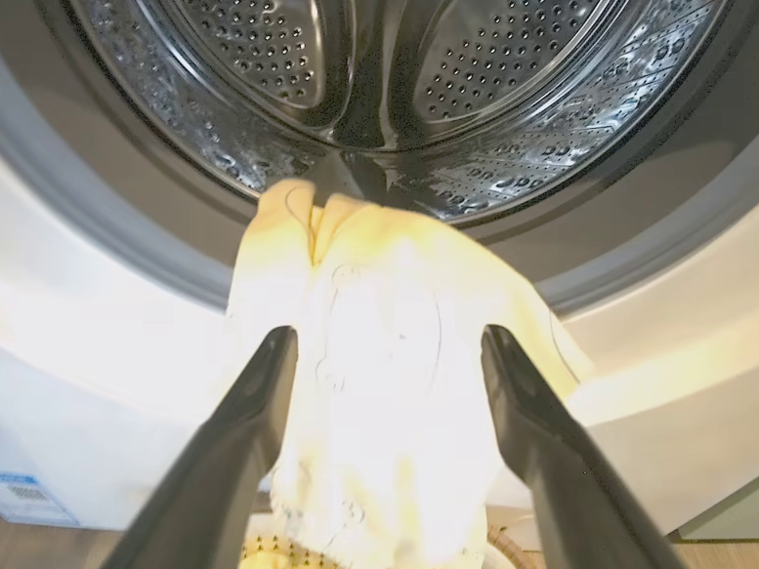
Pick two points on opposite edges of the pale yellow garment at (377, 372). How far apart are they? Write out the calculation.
Actual size: about 16.8 cm
Edges: (291, 537), (453, 230)
Size in pixels = sqrt((453 - 291)^2 + (537 - 230)^2) = 347 px
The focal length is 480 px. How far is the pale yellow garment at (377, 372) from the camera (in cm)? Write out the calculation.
Distance = focal length * actual size / size in pixels = 480 * 16.8 / 347 = 23.2 cm
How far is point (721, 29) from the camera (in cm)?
19.0
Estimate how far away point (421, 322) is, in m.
0.218
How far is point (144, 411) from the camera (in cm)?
27.2
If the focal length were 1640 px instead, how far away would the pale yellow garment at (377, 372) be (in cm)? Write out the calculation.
Distance = focal length * actual size / size in pixels = 1640 * 16.8 / 347 = 79.4 cm
